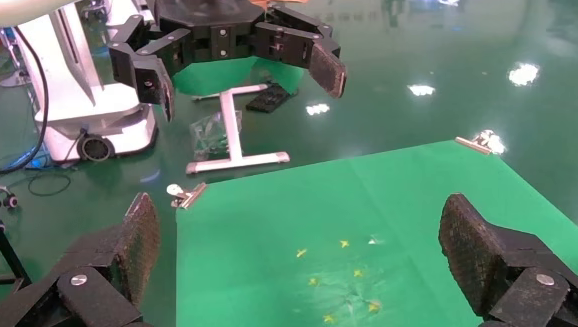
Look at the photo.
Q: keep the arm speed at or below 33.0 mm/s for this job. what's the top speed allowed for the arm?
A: 33.0 mm/s
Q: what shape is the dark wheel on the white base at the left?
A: the wheel is round.
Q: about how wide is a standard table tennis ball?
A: a standard table tennis ball is 40 mm across.
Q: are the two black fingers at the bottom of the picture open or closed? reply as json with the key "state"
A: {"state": "open"}
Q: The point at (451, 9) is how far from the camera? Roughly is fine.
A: 3.5 m
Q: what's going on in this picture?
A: a pair of dark gripper fingers is spread over a green sheet held with clips, with another black gripper and some white equipment behind it on a shiny green floor.
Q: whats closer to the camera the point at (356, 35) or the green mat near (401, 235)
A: the green mat near (401, 235)
